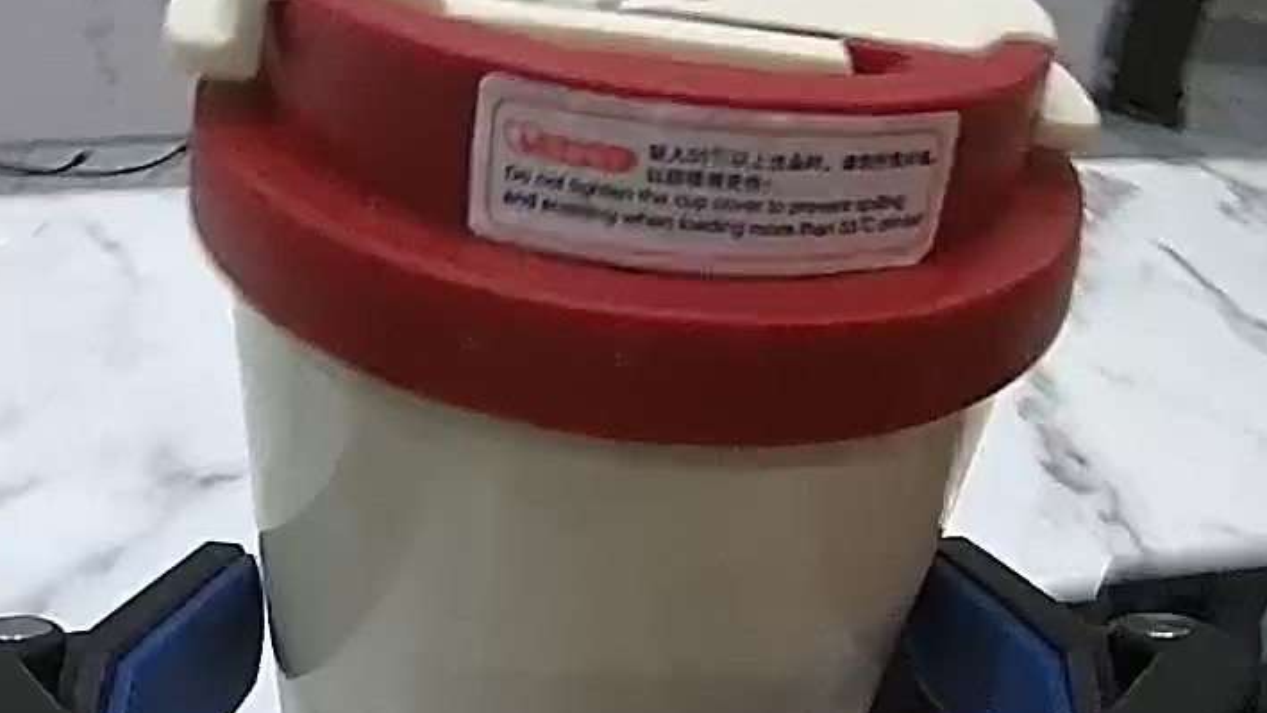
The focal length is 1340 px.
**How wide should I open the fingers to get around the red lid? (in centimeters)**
About 2.7 cm

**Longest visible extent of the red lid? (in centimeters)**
About 7.3 cm

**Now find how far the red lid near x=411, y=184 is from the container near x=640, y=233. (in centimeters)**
About 1.7 cm

